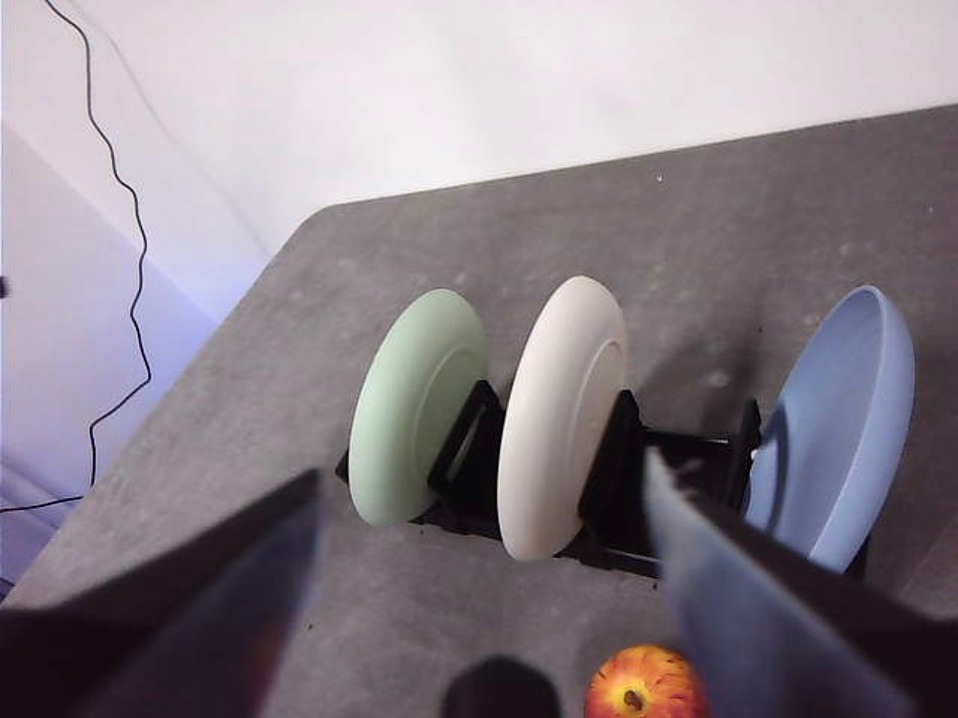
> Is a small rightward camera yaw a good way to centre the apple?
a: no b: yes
b
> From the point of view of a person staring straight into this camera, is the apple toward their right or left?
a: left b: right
a
